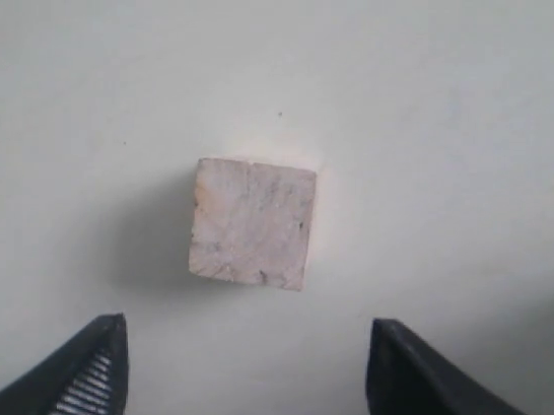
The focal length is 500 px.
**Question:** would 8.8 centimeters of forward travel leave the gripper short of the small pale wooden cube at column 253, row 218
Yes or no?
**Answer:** No

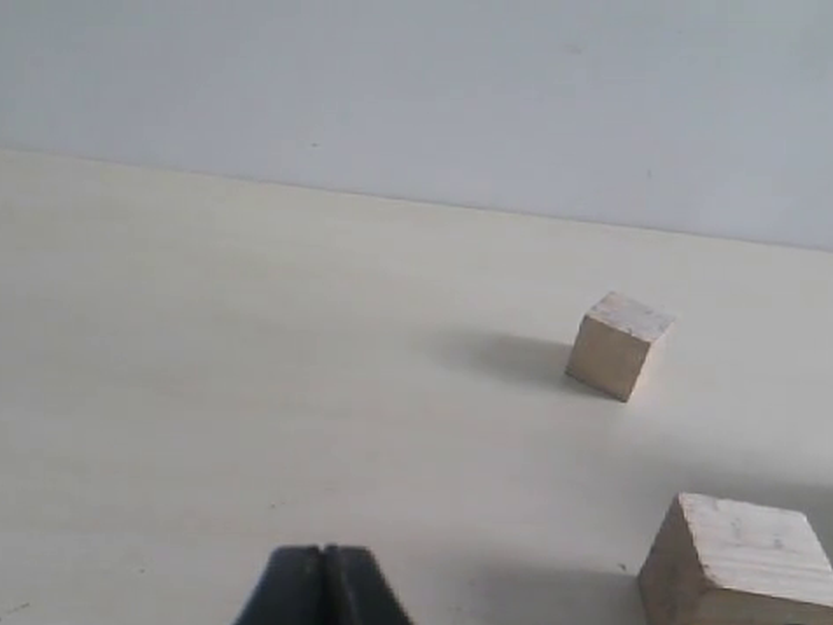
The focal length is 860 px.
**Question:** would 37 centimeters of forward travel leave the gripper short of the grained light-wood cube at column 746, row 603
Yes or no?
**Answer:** No

